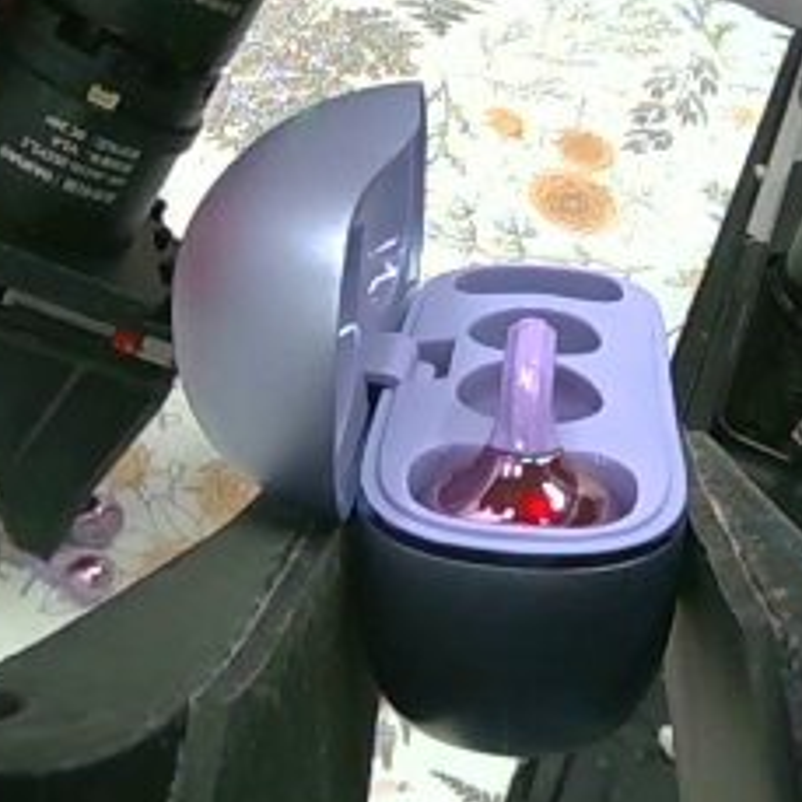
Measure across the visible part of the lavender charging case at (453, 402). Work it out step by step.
Physical span ≈ 5.4 cm
Edge pixels: (270, 132), (646, 685)
Span in pixels = sqrt((646 - 270)^2 + (685 - 132)^2) = 669 px
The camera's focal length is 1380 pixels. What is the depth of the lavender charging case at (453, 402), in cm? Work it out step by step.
Depth = focal length * physical span / span in pixels = 1380 * 5.4 / 669 = 11.1 cm
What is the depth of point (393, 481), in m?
0.107
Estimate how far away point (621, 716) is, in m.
0.112
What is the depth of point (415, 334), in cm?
12.6
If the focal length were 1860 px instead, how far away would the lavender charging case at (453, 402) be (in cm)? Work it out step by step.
Depth = focal length * physical span / span in pixels = 1860 * 5.4 / 669 = 15.0 cm
